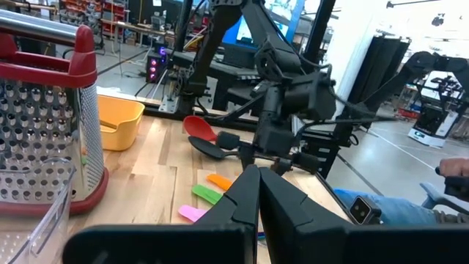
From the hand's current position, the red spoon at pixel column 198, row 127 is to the left.
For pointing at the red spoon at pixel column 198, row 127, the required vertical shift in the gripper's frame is down.
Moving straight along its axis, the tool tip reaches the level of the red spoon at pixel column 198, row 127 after 41.8 centimetres.
